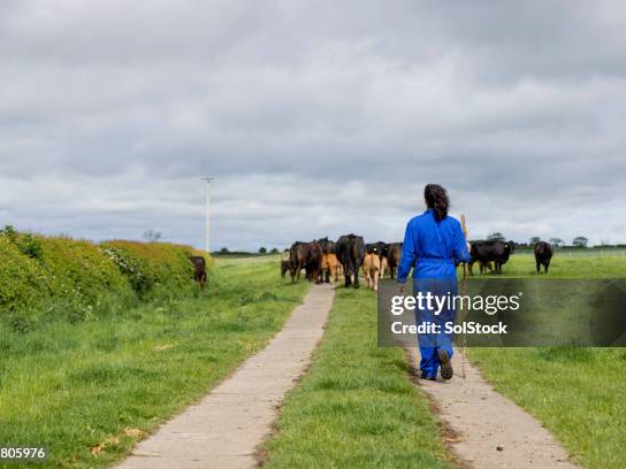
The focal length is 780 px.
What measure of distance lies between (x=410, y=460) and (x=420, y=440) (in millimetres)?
741

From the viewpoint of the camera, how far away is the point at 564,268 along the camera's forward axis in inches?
1779

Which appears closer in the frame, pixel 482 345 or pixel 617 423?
pixel 617 423

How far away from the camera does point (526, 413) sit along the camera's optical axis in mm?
7977

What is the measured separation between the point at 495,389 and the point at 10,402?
18.4ft

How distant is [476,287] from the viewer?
91.1 feet

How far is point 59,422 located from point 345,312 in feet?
45.0

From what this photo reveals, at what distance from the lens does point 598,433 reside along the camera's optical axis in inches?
269

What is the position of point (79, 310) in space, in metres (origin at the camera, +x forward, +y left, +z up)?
(18.32, 5.46, -1.79)

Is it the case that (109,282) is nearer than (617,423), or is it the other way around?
(617,423)

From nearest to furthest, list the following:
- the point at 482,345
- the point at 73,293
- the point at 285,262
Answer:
the point at 482,345 → the point at 73,293 → the point at 285,262

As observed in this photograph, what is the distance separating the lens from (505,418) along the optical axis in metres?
7.67

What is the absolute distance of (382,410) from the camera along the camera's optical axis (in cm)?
737

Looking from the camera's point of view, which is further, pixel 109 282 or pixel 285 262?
pixel 285 262

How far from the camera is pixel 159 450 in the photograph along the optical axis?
21.0 feet

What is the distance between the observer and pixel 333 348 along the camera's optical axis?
12.8 metres

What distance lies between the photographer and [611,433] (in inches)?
271

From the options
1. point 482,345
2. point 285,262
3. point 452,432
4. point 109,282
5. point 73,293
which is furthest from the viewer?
point 285,262

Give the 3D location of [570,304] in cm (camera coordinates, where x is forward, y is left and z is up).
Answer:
(2179, -717, -194)

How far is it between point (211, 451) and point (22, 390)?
12.9 ft

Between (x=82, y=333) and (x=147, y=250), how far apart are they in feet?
48.7

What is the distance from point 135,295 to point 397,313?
9421 millimetres

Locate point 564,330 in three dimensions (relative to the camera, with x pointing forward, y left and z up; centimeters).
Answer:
(1641, -528, -202)
